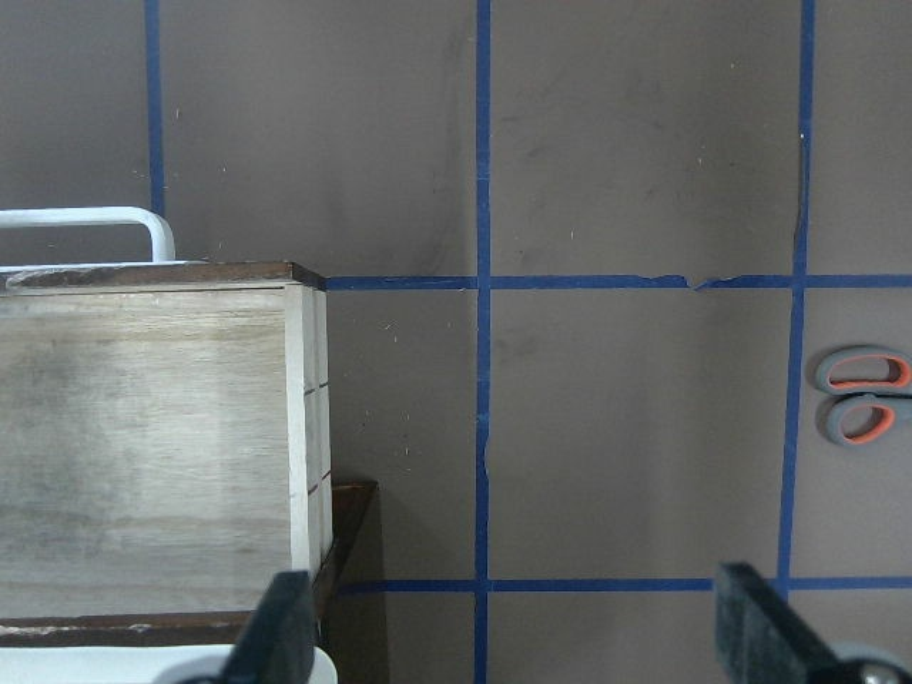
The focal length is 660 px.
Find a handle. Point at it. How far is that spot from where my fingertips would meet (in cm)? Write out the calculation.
Where the fingertips would meet: at (508, 582), depth ≈ 16.0 cm
Handle: at (824, 384), depth ≈ 50.4 cm
Forward = object depth - fingertip depth = 50.4 - 16.0 = 34.4 cm
Right of the fingertips ≈ 26.7 cm
Down from the fingertips ≈ -2.7 cm
Distance = sqrt(forward^2 + right^2 + down^2) = sqrt(34.4^2 + 26.7^2 + (-2.7)^2) = 43.6 cm
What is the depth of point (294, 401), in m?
0.338
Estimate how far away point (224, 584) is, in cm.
38.9
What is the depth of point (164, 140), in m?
0.490
